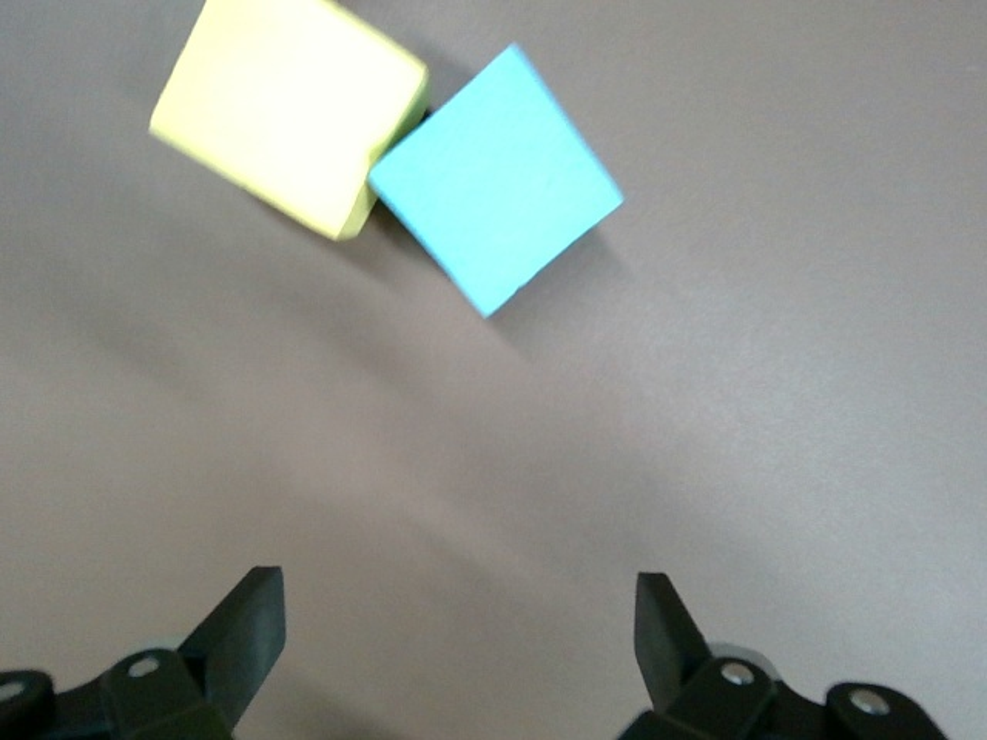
1. To swap the places of the blue block at (495, 184) and the yellow block at (286, 96), which way in the image must the yellow block at (286, 96) move, left or right?
A. right
B. left
A
2. Which sideways error, right or left from the camera's view, does the gripper have when the yellow block at (286, 96) is the reference?
A. left
B. right
B
